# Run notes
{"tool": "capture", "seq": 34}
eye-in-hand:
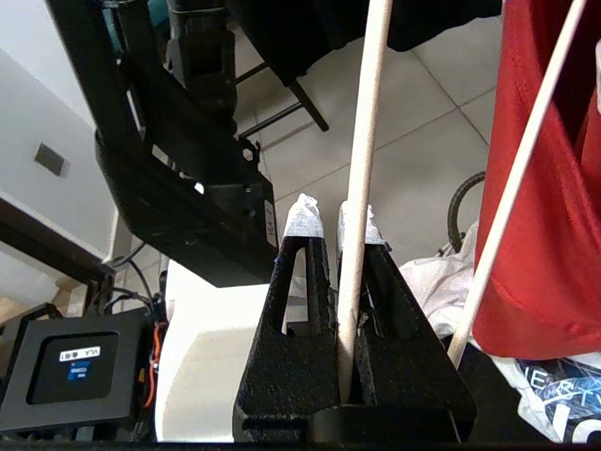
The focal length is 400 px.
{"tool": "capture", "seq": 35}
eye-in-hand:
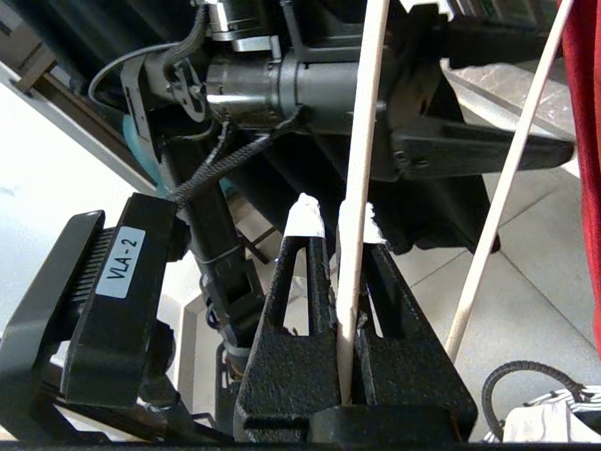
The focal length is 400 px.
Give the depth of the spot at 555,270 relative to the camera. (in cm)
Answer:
about 103 centimetres
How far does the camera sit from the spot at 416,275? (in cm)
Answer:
about 129 centimetres
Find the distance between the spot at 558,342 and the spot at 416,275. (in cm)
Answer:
about 44 centimetres
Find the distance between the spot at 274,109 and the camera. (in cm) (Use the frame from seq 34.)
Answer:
about 157 centimetres
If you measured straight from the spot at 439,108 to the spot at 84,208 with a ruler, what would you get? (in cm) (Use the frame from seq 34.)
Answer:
about 123 centimetres
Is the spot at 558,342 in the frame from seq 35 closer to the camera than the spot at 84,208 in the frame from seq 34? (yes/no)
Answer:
yes
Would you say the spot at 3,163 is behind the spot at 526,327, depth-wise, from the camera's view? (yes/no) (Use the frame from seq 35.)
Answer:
yes
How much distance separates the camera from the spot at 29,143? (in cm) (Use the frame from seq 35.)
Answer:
about 124 centimetres
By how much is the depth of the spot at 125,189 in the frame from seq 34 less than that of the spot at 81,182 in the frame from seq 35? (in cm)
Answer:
115 centimetres
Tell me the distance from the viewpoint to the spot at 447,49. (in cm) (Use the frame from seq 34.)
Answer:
about 134 centimetres
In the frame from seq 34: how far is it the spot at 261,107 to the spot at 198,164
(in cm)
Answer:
about 139 centimetres
